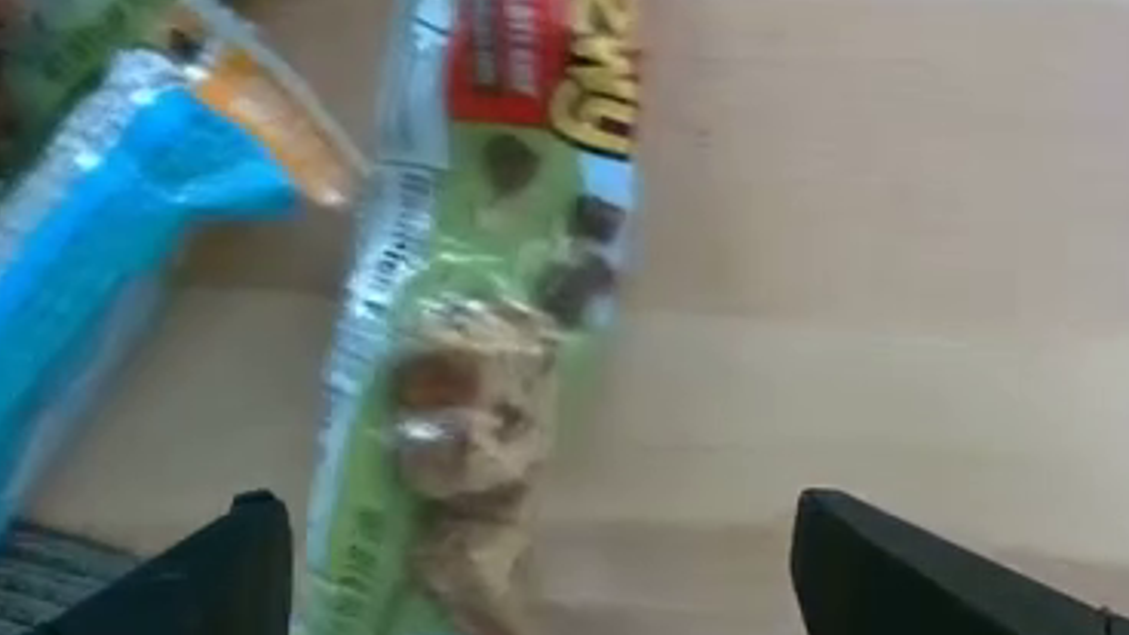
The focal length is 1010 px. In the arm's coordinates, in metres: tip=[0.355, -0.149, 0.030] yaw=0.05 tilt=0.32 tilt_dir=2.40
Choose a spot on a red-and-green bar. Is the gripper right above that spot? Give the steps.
Red-and-green bar: pixel (464, 397)
Where the gripper would land: (604, 465)
Gap right in the picture ≈ -0.016 m
Gap up in the picture ≈ 0.013 m
Picture right, in the arm's axes = (cos(yaw), sin(yaw)) = (cos(0.05), sin(0.05)) = (0.999, 0.050)
Picture up, in the arm's axes = (-sin(yaw), cos(yaw)) = (-0.050, 0.999)
Move = gap right × picture right + gap up × picture up = -0.016 × (0.999, 0.050) + 0.013 × (-0.050, 0.999) = (-0.017, 0.012) m
Target = tip + move = (0.355, -0.149) + (-0.017, 0.012) = (0.338, -0.137) m
Distance to move = √((-0.017)² + 0.012²) = 0.021 m
Lined up (within 0.02 m)? 0.021 ≥ 0.02, so no
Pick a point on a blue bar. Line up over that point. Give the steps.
Blue bar: pixel (23, 363)
Where the gripper would land: (604, 465)
Gap right in the picture ≈ -0.074 m
Gap up in the picture ≈ 0.016 m
Picture right, in the arm's axes = (cos(yaw), sin(yaw)) = (cos(0.05), sin(0.05)) = (0.999, 0.050)
Picture up, in the arm's axes = (-sin(yaw), cos(yaw)) = (-0.050, 0.999)
Move = gap right × picture right + gap up × picture up = -0.074 × (0.999, 0.050) + 0.016 × (-0.050, 0.999) = (-0.075, 0.012) m
Target = tip + move = (0.355, -0.149) + (-0.075, 0.012) = (0.280, -0.137) m
Distance to move = √((-0.075)² + 0.012²) = 0.076 m
Lined up before moving (within 0.02 m)? 0.076 ≥ 0.02, so no
